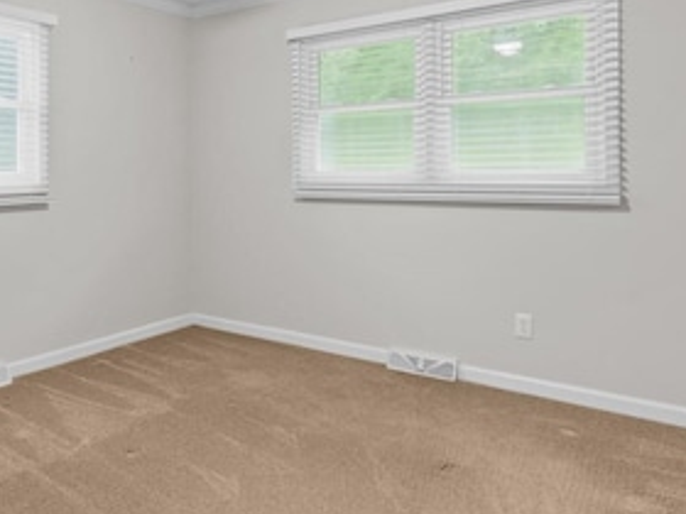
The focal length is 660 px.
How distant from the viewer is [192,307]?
5.00m

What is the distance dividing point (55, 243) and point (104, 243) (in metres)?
0.42

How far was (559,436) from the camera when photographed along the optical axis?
11.2ft

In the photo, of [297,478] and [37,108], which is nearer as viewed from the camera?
[297,478]

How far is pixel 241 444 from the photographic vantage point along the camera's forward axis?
9.90 ft

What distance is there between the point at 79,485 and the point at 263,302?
2.36m

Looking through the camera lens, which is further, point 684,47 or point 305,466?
point 684,47

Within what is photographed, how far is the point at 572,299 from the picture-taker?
3858 millimetres

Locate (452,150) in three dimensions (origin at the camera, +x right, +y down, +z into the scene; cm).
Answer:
(59, -64, 407)

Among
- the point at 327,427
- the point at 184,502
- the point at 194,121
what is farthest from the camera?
the point at 194,121

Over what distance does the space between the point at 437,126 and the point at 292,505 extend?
2373mm

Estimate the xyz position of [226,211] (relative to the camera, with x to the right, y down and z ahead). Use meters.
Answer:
(-0.87, -0.33, 4.79)

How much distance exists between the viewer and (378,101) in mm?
4221

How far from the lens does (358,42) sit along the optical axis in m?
4.19

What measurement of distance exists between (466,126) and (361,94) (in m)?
0.68

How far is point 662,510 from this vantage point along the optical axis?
2821 millimetres

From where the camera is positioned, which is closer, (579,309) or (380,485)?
(380,485)

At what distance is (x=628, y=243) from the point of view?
371 cm

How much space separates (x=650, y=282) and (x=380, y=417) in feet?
4.73

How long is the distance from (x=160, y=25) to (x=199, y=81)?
20.6 inches

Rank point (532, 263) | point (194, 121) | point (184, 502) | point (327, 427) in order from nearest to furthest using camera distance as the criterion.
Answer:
point (184, 502), point (327, 427), point (532, 263), point (194, 121)

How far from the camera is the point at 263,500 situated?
2.56 meters

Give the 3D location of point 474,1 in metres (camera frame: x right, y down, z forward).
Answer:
(0.69, -1.44, 3.81)
